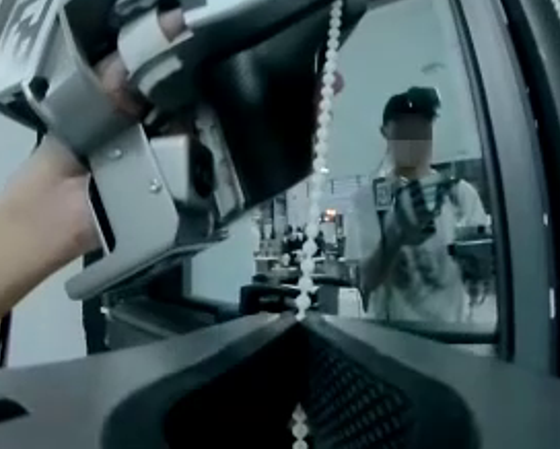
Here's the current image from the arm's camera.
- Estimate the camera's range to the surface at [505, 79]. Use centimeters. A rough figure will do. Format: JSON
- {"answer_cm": 21}
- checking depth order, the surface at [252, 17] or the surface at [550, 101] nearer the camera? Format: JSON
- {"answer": "surface at [252, 17]"}
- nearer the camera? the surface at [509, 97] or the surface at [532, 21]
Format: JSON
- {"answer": "surface at [532, 21]"}
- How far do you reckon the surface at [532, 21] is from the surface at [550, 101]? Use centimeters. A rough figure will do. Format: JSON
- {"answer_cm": 7}
